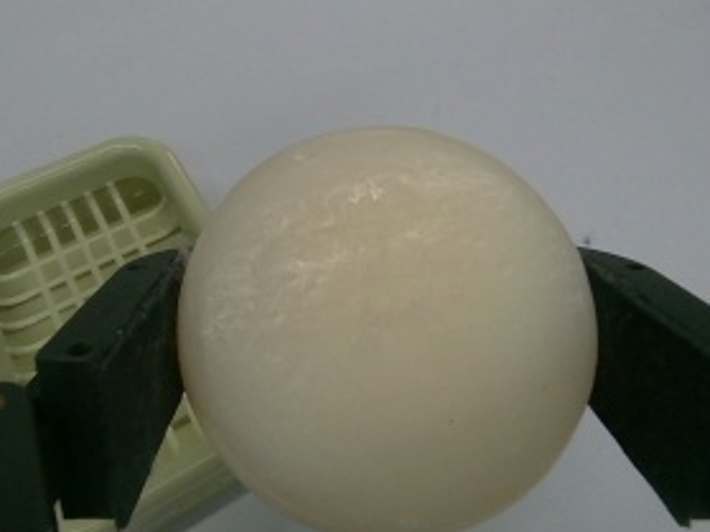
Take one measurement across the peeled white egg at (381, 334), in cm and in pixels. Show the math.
Actual span ≈ 6.2 cm
Edges: (179, 334), (594, 334)
Span in pixels = 594 - 179 = 415 px
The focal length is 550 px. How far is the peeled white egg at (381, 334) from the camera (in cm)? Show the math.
Depth = focal length · actual span / span in pixels = 550 · 6.2 / 415 = 8.2 cm
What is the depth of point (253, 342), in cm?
7.7
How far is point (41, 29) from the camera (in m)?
0.28
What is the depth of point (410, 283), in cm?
7.7
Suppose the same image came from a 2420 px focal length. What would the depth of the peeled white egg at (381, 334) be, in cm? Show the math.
Depth = focal length · actual span / span in pixels = 2420 · 6.2 / 415 = 36.2 cm
